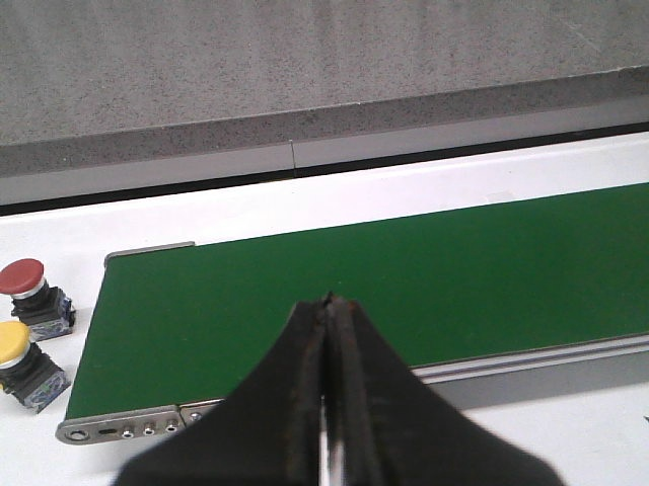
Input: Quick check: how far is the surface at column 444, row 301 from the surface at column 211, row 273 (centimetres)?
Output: 19.0 cm
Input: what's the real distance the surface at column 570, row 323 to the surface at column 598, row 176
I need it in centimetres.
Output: 28.5 cm
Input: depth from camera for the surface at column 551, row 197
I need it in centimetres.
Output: 45.0 cm
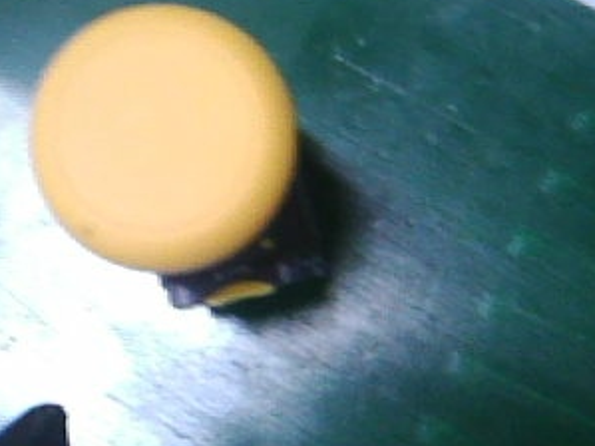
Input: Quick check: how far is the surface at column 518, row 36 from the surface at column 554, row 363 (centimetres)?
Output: 7.0 cm
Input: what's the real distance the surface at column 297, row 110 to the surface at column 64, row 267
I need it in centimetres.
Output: 6.0 cm
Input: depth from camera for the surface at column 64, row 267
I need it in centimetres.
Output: 21.4 cm
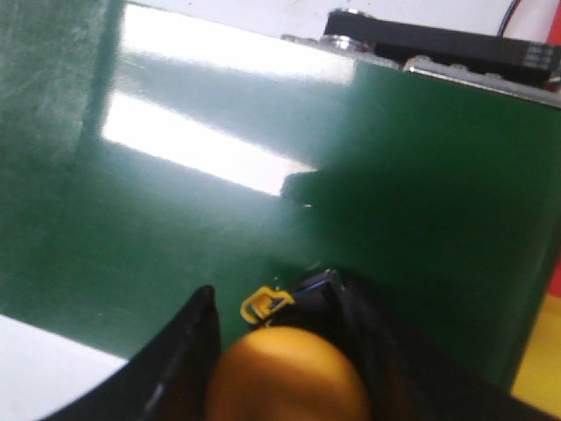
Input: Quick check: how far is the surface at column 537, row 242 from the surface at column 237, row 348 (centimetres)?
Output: 12.9 cm
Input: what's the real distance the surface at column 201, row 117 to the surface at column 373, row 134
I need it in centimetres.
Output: 7.1 cm
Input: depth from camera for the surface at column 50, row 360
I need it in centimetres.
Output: 27.0 cm
